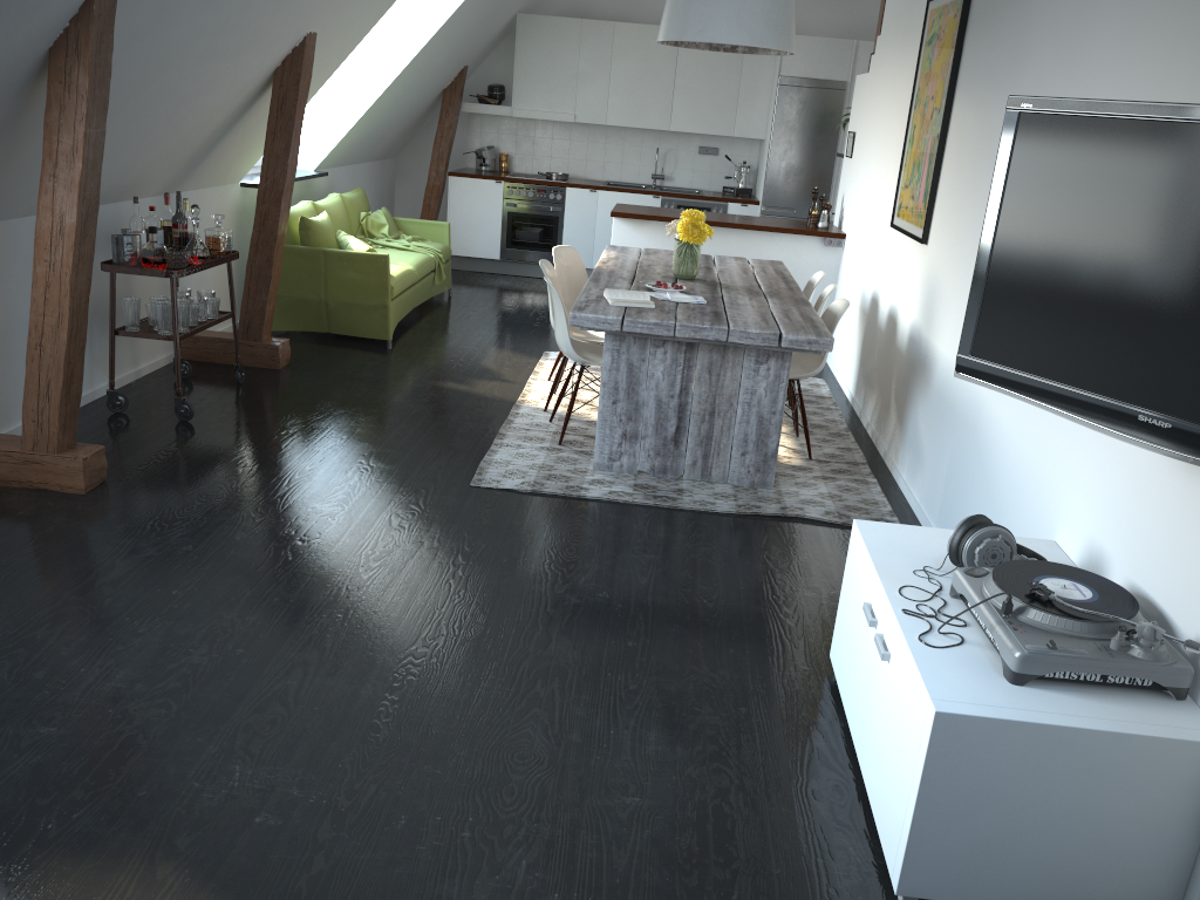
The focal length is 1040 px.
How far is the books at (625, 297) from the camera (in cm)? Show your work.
Edges: (604, 296), (652, 300)
Real span ≈ 22.2 cm
Span in the image = √((652 - 604)² + (300 - 296)²) = 48 px
Distance from the camera = focal length · real span / span in the image = 1040 · 22.2 / 48 = 481.0 cm
